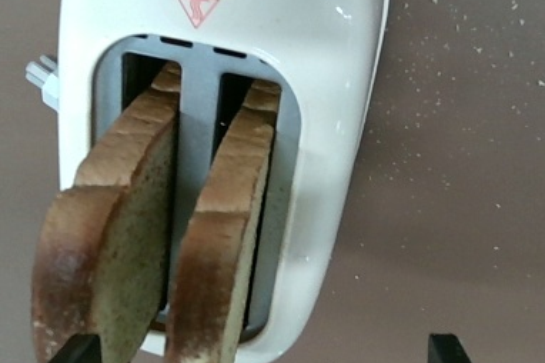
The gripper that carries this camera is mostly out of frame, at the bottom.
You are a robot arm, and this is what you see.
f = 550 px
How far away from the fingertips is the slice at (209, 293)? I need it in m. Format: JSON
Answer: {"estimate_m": 0.023}
